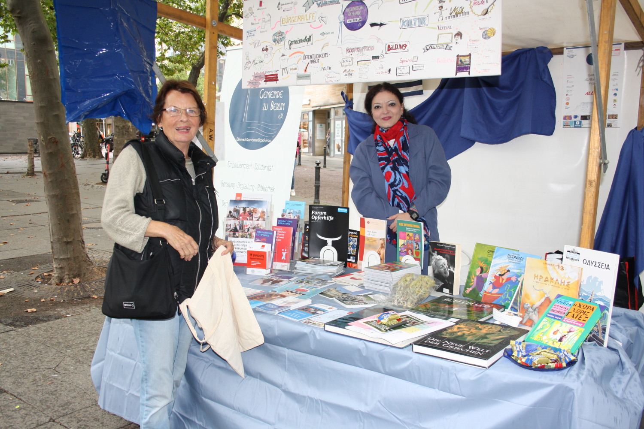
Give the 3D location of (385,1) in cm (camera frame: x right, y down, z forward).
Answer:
(35, -117, 245)

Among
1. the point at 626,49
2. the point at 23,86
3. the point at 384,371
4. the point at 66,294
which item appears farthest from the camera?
the point at 23,86

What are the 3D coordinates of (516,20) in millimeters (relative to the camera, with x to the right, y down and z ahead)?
(1419, -1416, 3248)

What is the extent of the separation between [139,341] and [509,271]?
1606 millimetres

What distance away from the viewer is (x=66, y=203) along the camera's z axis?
4398 mm

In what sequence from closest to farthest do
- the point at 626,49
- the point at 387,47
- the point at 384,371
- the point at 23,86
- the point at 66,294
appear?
the point at 384,371
the point at 387,47
the point at 626,49
the point at 66,294
the point at 23,86

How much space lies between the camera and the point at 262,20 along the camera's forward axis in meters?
2.99

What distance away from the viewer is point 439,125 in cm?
436

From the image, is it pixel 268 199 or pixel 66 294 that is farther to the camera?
pixel 66 294

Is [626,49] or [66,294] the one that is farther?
[66,294]

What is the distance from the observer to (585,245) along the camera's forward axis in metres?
2.09

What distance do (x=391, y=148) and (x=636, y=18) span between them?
68.7 inches

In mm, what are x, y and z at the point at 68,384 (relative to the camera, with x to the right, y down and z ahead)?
(-1675, 1124, 2938)

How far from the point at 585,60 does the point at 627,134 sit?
0.72m

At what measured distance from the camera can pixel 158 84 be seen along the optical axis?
646cm

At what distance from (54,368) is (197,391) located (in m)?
1.69

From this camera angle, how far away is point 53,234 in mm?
4457

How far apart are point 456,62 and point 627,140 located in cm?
196

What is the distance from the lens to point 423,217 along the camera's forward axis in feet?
9.29

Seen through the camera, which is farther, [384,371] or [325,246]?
[325,246]

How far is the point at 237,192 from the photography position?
4.38 meters

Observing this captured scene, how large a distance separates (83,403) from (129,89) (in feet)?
6.38

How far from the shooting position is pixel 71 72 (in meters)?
2.54
